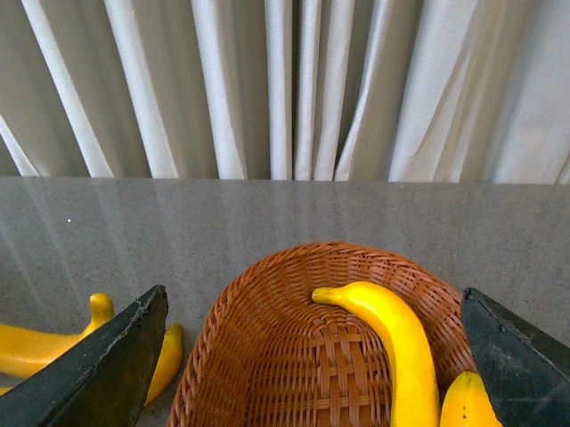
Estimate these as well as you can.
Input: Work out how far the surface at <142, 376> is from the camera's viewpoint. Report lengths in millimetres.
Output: ~84 millimetres
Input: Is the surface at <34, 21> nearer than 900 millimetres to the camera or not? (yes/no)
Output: yes
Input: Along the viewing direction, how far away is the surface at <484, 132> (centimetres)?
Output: ~60.2 centimetres
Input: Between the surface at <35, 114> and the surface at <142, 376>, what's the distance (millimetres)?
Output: ~749 millimetres
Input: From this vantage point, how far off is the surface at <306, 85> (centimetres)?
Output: ~54.2 centimetres
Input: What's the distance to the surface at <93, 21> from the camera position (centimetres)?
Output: ~56.6 centimetres
